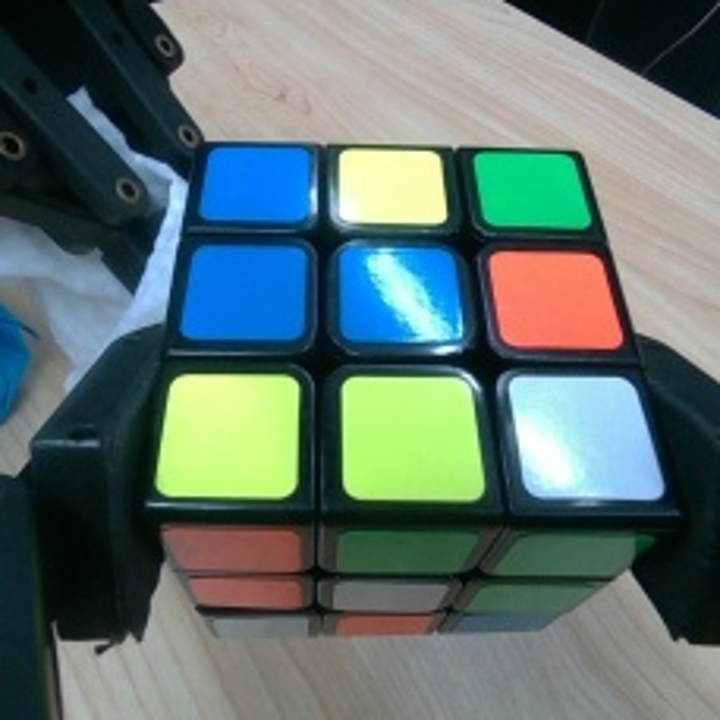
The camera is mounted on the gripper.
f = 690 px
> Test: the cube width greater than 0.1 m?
nope
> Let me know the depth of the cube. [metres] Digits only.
0.072
